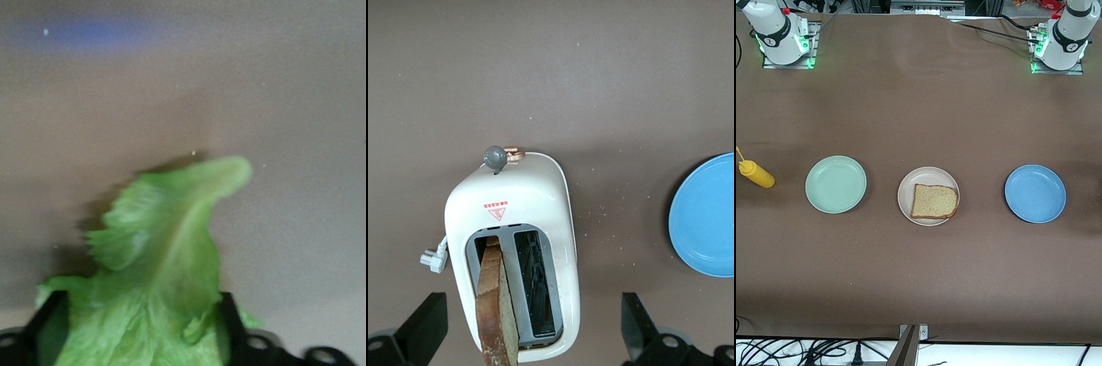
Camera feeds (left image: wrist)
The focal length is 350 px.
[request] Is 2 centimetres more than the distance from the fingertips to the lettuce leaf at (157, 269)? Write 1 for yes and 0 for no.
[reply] 0
